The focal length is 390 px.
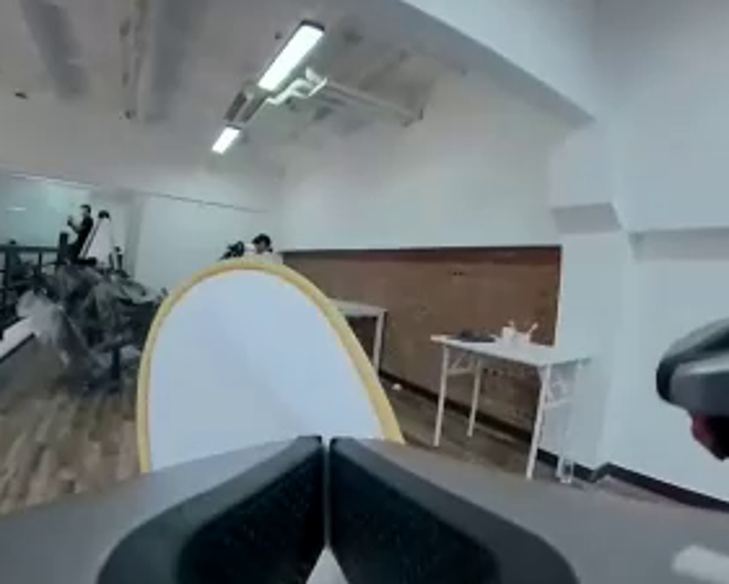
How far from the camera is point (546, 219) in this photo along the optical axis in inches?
102.55

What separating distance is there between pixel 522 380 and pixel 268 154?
4.726m

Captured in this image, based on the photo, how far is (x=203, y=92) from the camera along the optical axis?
175.69 inches

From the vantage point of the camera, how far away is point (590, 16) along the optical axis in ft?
6.542

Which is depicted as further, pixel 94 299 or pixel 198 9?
pixel 94 299

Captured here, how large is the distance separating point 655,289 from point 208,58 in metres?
4.564

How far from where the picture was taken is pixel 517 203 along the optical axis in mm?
2800

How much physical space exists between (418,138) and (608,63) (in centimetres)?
197.4

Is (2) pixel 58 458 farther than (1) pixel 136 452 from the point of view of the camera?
No

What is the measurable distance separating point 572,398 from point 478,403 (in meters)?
0.968

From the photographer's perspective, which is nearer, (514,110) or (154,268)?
(514,110)

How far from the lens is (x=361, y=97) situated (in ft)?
10.838

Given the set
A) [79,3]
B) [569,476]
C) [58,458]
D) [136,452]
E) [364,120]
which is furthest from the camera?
[364,120]

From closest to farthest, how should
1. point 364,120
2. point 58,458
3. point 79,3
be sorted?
1. point 58,458
2. point 79,3
3. point 364,120

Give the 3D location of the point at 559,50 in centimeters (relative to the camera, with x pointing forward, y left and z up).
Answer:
(178.1, -107.7, 126.1)

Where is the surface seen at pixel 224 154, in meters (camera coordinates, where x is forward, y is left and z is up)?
(5.346, 2.073, 2.045)

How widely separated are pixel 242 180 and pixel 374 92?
2.519 m

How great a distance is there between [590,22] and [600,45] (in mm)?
162

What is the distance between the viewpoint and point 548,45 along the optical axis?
173.0cm

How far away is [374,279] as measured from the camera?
435.8 cm

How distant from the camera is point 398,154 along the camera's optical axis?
3.988m

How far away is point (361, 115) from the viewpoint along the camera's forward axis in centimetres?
441.9

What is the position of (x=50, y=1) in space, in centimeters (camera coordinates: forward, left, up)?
(252.4, 308.6, 286.7)
